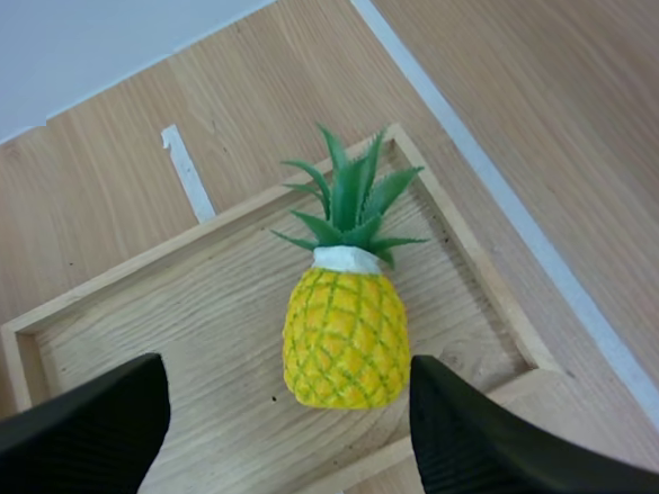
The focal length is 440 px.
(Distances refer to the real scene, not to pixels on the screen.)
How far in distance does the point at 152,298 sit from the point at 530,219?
0.225m

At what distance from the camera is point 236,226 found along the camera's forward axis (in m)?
0.258

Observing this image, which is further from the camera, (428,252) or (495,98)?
(495,98)

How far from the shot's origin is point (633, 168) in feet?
0.814

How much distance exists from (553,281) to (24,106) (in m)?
0.375

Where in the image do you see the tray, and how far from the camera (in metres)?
(142, 320), 0.257 metres

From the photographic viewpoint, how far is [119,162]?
0.998ft

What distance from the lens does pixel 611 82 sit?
0.872ft

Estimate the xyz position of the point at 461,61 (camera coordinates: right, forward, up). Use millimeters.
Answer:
(87, 287, 122)

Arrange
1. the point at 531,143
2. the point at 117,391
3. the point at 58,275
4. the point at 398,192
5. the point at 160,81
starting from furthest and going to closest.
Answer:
the point at 160,81
the point at 58,275
the point at 531,143
the point at 398,192
the point at 117,391

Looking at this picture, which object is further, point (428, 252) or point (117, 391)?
point (428, 252)

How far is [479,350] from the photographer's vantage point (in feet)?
0.735

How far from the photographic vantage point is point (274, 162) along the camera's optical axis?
286 millimetres

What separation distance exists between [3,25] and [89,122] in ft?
0.391

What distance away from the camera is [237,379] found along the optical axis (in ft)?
0.782

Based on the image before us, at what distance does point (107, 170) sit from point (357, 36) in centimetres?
19.7

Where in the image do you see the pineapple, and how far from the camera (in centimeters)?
(346, 333), 18.0 centimeters

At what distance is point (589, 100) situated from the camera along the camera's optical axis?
0.265 metres

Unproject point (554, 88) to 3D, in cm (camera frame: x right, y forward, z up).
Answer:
(14.1, 27.1, 10.0)
